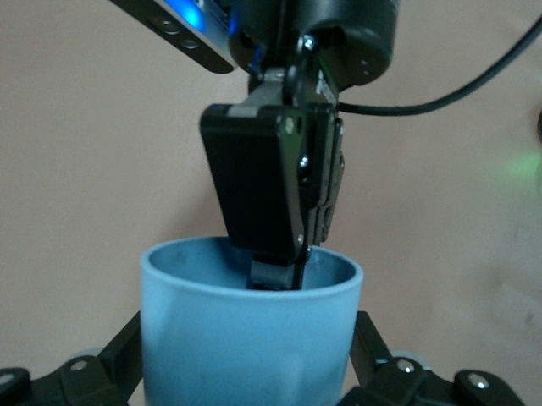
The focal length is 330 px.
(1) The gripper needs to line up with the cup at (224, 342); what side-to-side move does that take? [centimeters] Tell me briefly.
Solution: About 0.5 centimeters left.
